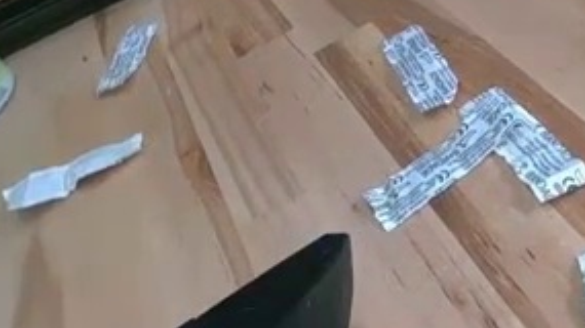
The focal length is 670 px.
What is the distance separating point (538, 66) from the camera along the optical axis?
350mm

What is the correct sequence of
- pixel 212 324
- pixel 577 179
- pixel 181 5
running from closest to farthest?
pixel 212 324 < pixel 577 179 < pixel 181 5

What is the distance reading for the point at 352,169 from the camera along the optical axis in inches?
14.05

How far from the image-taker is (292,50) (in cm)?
45.9

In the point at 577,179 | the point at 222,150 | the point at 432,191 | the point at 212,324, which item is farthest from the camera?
the point at 222,150

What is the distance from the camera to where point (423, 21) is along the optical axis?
16.62 inches

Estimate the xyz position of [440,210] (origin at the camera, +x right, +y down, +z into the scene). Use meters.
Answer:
(0.071, 0.022, 0.313)

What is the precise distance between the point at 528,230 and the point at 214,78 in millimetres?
258

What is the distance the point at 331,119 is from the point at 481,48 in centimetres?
9.8

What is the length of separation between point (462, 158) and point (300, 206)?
88 mm

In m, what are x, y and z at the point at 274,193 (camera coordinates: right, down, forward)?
(-0.008, 0.016, 0.369)

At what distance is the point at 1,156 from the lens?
506 mm

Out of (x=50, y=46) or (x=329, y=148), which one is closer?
(x=329, y=148)

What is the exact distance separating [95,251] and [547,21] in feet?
0.939

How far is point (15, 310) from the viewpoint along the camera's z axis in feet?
1.278

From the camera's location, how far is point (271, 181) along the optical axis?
0.377 metres

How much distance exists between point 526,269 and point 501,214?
33 millimetres

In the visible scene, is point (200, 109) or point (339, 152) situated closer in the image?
point (339, 152)

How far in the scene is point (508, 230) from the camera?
0.943 feet

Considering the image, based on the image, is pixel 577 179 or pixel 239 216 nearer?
pixel 577 179

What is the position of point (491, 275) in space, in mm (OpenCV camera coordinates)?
(85, 48, 276)

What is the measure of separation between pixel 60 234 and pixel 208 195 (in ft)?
0.298

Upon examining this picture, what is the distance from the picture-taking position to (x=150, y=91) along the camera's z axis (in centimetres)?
49.2
